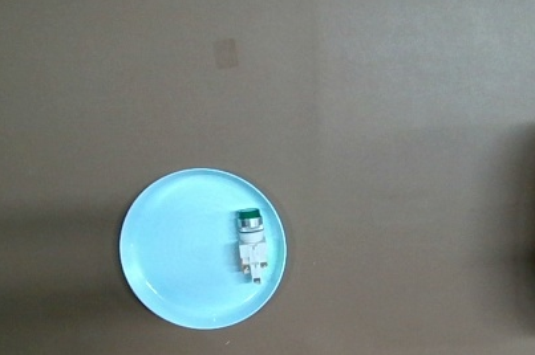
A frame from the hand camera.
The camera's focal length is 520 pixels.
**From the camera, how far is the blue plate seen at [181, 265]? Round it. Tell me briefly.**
Approximately 23 inches.

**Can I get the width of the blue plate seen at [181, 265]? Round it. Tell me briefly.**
Roughly 7 inches.

